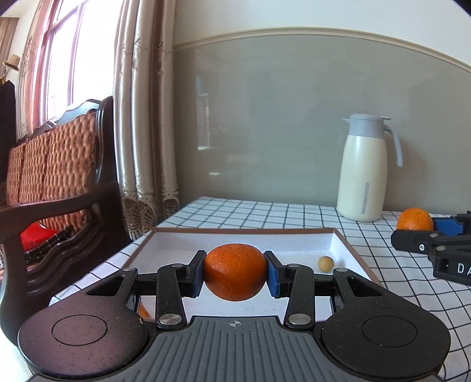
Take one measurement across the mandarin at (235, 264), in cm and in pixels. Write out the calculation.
Real size ≈ 3.5 cm
Endpoints: (235, 243), (235, 301)
Apparent size = 301 - 243 = 58 px
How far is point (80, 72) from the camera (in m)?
0.939
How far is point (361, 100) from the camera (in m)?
0.528
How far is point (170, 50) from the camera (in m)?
0.577
